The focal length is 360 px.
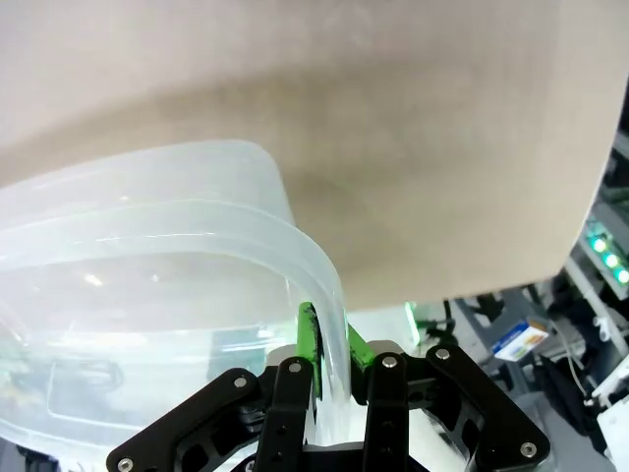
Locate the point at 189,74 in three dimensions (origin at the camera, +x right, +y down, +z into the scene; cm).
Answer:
(-6.5, -8.7, 16.2)

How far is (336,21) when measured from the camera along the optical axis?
153mm

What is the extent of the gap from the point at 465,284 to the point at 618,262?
1.599m

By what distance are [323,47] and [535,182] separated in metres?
0.181

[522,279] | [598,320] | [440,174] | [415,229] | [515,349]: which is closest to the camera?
[440,174]

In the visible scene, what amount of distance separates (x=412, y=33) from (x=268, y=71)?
7.8 centimetres

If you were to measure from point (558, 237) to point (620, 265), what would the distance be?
1534mm

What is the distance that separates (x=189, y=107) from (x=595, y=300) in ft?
5.089

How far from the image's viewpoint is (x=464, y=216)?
0.799 feet

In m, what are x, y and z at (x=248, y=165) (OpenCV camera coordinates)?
(-0.039, -0.045, 0.201)

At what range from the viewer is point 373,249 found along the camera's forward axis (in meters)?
0.255

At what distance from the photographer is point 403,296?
29.4cm

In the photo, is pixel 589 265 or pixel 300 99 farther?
pixel 589 265

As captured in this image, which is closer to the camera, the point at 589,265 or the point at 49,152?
the point at 49,152

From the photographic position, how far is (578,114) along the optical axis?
0.193 m

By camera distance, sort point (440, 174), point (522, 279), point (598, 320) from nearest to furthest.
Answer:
point (440, 174) → point (522, 279) → point (598, 320)

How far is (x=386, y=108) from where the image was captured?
0.187 metres

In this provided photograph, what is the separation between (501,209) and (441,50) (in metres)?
0.132

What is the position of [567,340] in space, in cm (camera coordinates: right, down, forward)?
(129.6, 50.0, 146.0)

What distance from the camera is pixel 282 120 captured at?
186 millimetres

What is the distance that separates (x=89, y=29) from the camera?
134 mm

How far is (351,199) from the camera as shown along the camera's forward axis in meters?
0.225

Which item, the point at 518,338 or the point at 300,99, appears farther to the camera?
the point at 518,338
